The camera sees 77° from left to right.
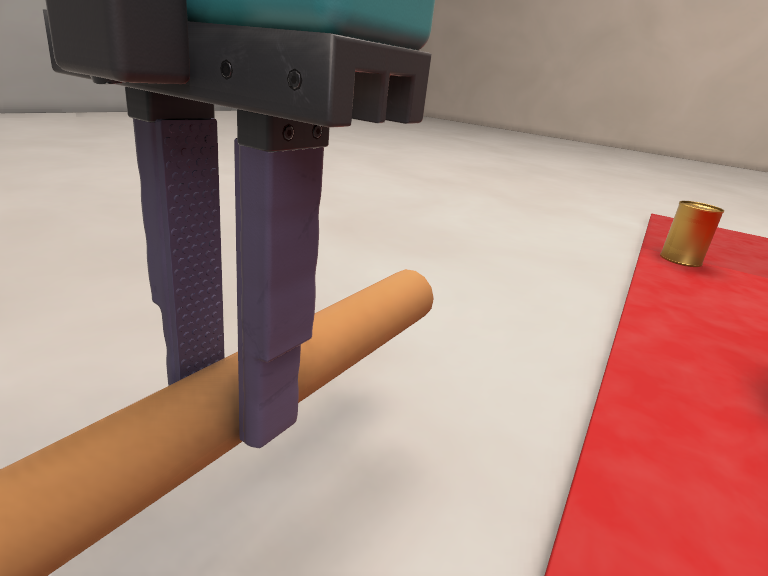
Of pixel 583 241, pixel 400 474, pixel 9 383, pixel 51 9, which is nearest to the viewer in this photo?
pixel 51 9

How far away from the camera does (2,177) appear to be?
2.680 feet

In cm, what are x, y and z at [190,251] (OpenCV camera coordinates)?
(-7.7, -1.5, 19.3)

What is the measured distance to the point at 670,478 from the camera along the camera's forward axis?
1.065 feet

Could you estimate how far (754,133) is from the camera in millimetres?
2207

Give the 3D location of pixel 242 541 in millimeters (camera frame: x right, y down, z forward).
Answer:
(-76, 136, 259)

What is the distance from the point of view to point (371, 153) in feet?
4.82

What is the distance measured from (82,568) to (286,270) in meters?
0.20

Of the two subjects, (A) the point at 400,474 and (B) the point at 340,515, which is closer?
(B) the point at 340,515

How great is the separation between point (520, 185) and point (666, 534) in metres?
1.08

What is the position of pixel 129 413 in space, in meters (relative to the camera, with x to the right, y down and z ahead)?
(-0.092, 0.045, 0.174)

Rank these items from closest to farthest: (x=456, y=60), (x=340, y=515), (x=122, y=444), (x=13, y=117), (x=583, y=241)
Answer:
(x=122, y=444) → (x=340, y=515) → (x=583, y=241) → (x=13, y=117) → (x=456, y=60)

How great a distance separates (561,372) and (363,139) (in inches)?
56.62

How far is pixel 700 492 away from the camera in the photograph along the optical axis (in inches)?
12.44

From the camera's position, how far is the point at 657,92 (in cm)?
234.2

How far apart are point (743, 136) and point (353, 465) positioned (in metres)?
2.67

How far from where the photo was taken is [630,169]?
5.888ft

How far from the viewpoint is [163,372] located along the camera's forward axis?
0.38 metres

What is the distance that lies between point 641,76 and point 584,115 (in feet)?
0.98

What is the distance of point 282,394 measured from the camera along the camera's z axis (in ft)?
0.64

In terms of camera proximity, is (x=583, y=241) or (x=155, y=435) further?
(x=583, y=241)

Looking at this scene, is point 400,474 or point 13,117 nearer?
point 400,474

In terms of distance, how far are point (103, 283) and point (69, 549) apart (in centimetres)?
42.3
